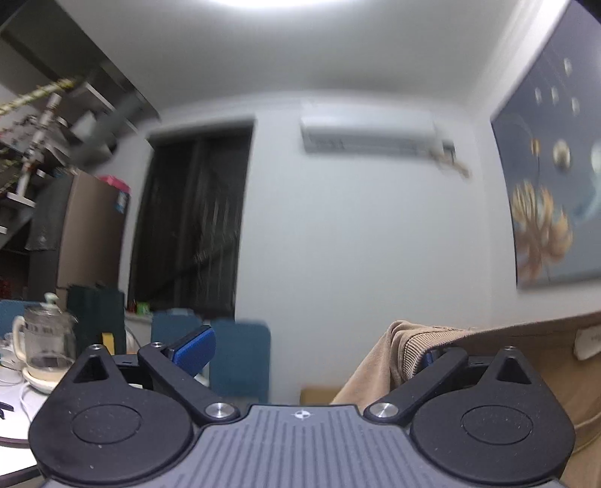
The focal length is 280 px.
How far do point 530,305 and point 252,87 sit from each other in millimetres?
2185

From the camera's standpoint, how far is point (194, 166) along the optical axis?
2108 mm

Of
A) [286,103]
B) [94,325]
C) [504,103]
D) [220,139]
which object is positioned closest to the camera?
[94,325]

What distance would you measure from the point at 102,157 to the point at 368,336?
2.863 m

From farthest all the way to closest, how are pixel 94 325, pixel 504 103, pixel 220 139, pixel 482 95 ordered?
pixel 220 139, pixel 482 95, pixel 504 103, pixel 94 325

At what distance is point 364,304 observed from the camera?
1.589 metres

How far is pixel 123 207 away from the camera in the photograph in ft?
6.619

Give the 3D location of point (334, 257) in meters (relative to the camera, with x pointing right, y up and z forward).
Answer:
(0.185, 0.032, 1.681)

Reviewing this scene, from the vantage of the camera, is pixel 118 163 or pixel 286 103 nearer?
pixel 286 103

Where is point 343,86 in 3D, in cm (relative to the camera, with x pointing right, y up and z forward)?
(27.2, 120.4, 163.5)

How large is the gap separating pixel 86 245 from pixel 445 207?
2.527m

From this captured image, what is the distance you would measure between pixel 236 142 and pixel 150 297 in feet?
4.775

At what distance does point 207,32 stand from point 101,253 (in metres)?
1.801

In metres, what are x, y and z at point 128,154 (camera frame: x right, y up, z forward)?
(-1.659, 1.028, 2.149)

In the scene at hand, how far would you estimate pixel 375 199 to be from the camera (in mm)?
1667

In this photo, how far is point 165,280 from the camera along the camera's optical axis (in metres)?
2.061

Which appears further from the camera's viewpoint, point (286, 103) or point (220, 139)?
point (220, 139)

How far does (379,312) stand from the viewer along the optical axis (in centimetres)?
155.9

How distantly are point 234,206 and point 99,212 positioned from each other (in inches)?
44.37

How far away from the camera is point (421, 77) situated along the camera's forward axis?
1.433 meters

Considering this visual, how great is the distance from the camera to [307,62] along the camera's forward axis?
57.83 inches

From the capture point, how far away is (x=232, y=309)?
73.02 inches

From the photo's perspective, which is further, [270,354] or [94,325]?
[270,354]
